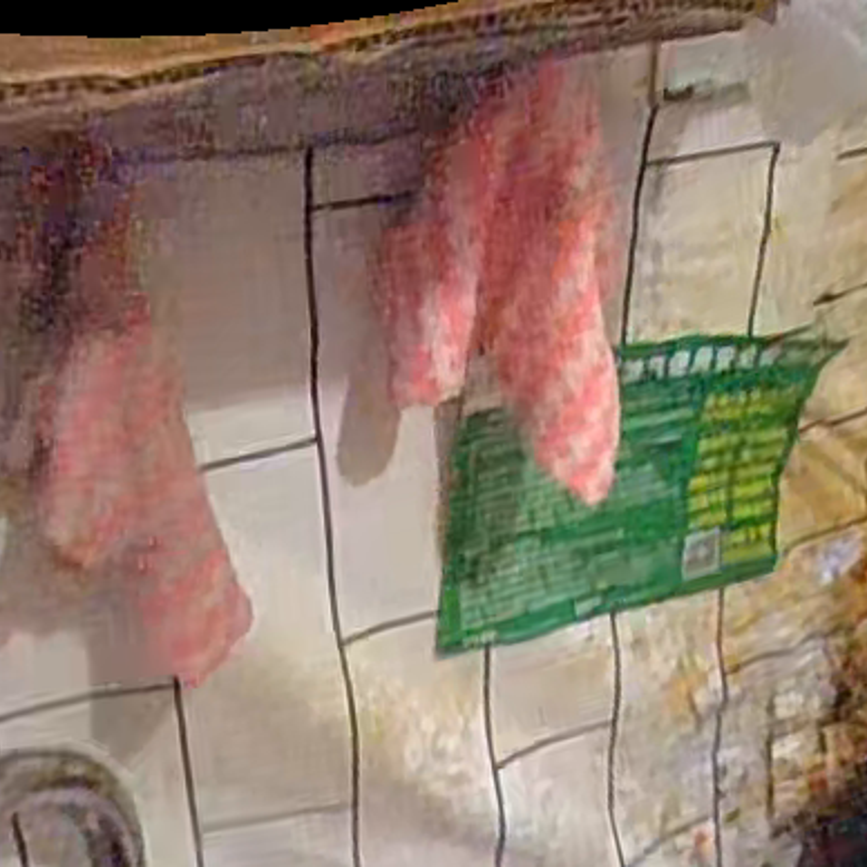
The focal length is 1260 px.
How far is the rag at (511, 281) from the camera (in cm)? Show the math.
Edge pixels: (569, 61), (585, 503)
True span ≈ 16.3 cm
Apparent span = √((585 − 569)² + (503 − 61)²) = 442 px
Distance = focal length × true span / apparent span = 1260 × 16.3 / 442 = 46.5 cm
